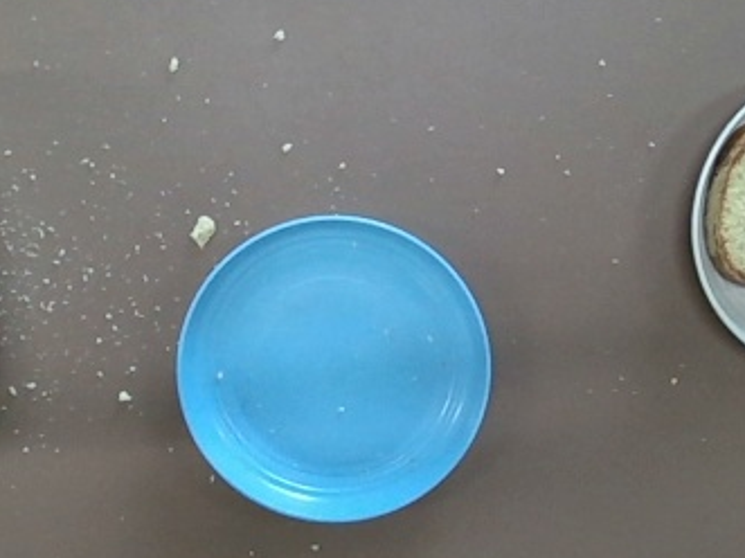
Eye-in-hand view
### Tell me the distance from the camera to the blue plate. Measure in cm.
About 56.9 centimetres.

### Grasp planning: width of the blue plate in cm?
About 19.8 centimetres.

